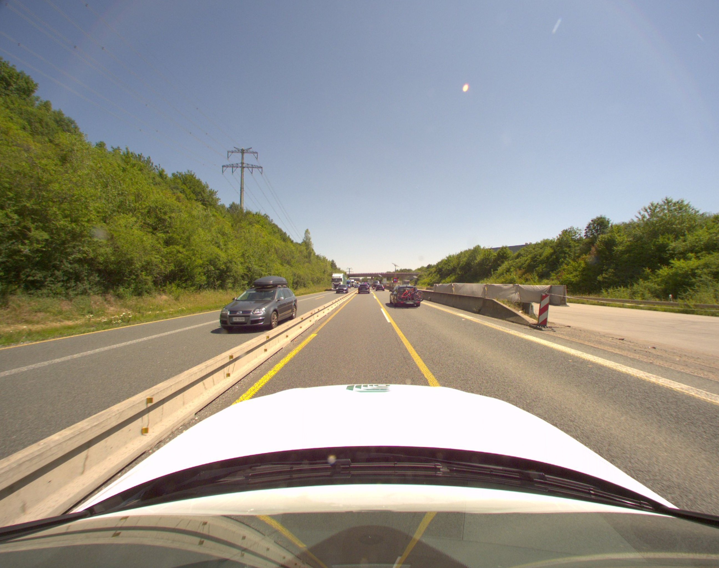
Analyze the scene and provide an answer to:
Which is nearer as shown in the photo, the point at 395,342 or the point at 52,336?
the point at 395,342

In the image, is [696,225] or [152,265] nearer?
[152,265]

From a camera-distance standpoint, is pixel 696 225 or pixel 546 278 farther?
pixel 546 278

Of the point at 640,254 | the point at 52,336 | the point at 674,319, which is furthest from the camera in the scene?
the point at 640,254

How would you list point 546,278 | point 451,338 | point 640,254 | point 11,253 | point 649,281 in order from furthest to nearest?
point 546,278, point 640,254, point 649,281, point 11,253, point 451,338

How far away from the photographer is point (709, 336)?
9.36 metres

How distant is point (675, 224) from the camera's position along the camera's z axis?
98.1ft

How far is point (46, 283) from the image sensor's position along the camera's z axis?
1110 centimetres

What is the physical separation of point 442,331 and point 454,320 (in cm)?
268

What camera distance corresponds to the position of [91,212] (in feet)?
43.5

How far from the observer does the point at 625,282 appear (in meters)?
29.7

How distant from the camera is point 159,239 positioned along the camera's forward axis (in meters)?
18.6

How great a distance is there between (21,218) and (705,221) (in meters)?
48.0

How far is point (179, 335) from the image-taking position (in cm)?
823

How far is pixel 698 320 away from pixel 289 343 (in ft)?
71.7

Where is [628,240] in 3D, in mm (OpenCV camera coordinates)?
(33565, -5291, 34223)

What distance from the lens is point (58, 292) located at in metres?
11.4

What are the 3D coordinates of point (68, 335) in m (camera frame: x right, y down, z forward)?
(-9.39, 1.66, 8.54)

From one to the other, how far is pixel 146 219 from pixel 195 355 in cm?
1909

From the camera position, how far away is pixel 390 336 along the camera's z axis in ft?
25.7

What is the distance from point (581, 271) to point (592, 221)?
32.0 ft

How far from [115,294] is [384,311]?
46.9 ft

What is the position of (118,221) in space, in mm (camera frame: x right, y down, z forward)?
(-13972, -3426, 15269)
